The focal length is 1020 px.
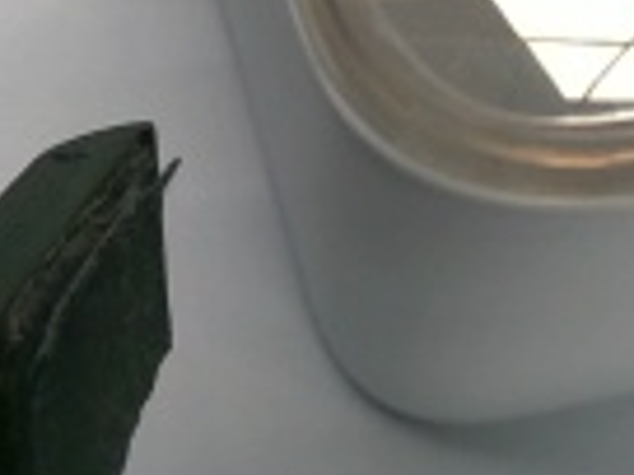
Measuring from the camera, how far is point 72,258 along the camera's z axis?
3.10 inches

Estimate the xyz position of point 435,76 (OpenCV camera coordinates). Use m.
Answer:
(0.019, -0.025, 0.158)

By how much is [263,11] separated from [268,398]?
79 millimetres

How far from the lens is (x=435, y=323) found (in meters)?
0.18

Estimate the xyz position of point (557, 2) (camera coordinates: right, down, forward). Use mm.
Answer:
(53, -52, 218)

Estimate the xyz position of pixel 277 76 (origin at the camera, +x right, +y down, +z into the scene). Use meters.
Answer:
(-0.008, -0.032, 0.202)

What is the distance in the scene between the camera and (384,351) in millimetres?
192

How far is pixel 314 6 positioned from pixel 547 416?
0.330 ft

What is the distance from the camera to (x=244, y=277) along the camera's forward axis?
231 mm

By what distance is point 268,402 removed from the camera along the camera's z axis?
0.21 m

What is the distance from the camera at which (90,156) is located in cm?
9.2

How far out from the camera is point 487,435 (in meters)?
0.21

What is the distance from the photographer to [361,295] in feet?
0.61

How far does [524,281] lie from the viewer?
16.5 centimetres

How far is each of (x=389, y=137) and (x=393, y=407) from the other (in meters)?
0.07
